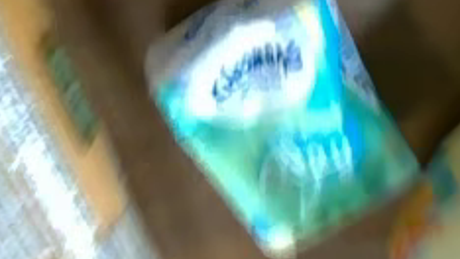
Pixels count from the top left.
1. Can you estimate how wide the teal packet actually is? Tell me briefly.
Looks like 2.1 in.
